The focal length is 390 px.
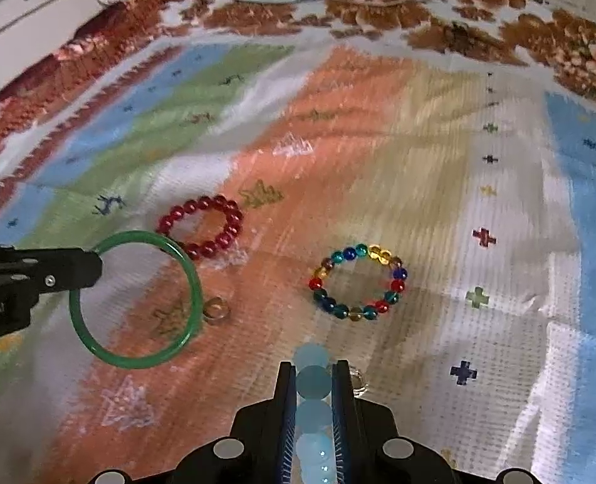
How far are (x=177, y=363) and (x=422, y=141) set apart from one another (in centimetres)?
30.5

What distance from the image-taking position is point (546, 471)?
157 millimetres

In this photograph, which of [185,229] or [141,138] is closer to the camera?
[185,229]

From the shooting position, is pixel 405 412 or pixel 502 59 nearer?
pixel 405 412

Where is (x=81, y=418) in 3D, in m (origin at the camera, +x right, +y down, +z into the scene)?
(-0.146, 0.111, 0.206)

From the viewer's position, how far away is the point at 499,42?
547 millimetres

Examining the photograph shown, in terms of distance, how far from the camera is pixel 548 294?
0.761ft

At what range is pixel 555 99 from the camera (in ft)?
1.41

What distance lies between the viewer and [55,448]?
0.19 metres

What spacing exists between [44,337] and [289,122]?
1.041 feet

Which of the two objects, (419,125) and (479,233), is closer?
(479,233)

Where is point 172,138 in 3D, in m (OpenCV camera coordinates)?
(-0.143, -0.120, 0.414)

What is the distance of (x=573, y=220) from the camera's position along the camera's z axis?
0.903 feet

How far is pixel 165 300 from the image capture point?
267mm

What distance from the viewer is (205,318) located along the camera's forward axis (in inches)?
10.00

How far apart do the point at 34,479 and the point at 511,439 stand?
11.93 inches

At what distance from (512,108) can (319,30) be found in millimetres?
369
